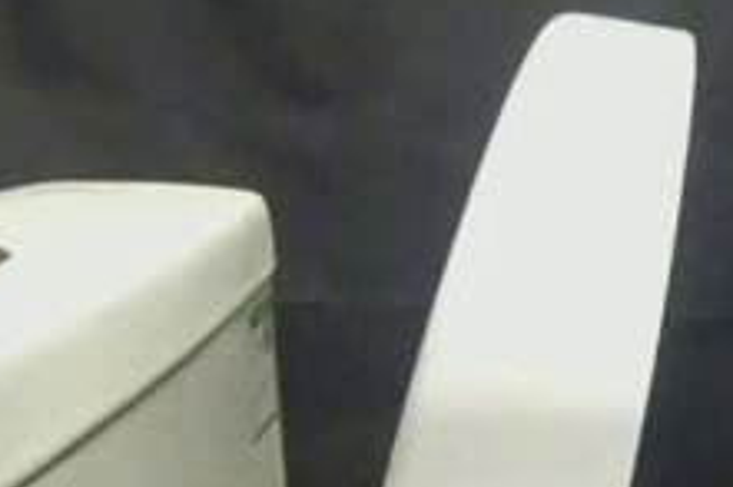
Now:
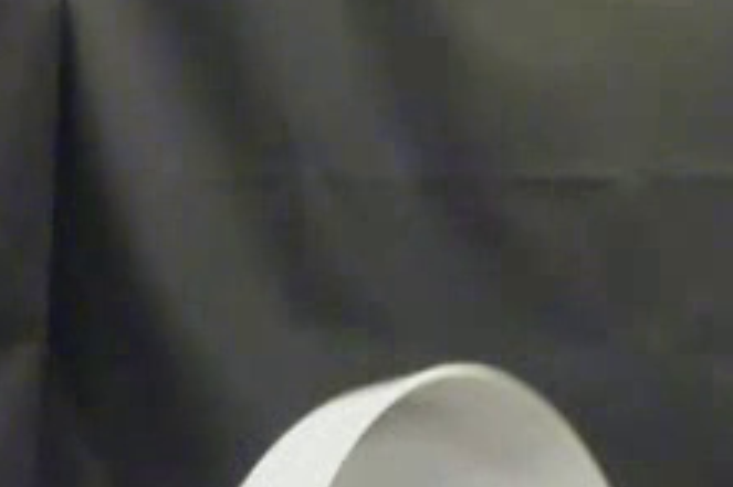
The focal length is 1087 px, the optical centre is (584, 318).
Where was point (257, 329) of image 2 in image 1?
out of view
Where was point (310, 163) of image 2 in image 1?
out of view
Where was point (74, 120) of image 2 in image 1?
out of view
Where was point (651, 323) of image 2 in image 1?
[374, 101]
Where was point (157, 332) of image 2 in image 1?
out of view
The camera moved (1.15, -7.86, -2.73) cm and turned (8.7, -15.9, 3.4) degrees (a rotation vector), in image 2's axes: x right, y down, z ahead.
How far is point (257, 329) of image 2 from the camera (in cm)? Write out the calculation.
Same point in image 1: out of view, so can't triangulate
Depth ≈ 104.0 cm
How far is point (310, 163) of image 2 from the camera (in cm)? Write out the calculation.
Same point in image 1: out of view, so can't triangulate
Depth ≈ 104.5 cm
